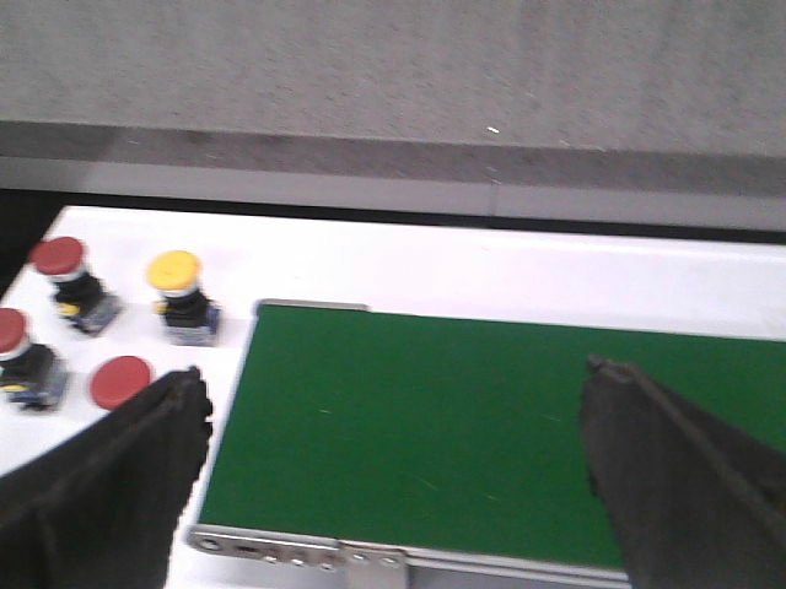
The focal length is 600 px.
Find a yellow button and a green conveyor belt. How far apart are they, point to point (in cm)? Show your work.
Yellow button: pixel (173, 270), depth ~ 42.8 cm
Green conveyor belt: pixel (405, 430), depth ~ 34.9 cm
Offset across the image ~ 18.7 cm
Depth offset = 42.8 - 34.9 = 7.9 cm
Distance = sqrt(offset across the image**2 + depth offset**2) = sqrt(18.7**2 + 7.9**2) = 20.3 cm
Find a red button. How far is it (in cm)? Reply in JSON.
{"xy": [120, 377], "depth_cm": 36.6}
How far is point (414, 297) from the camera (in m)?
0.507
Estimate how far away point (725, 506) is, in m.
0.073
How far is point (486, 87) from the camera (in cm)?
56.0
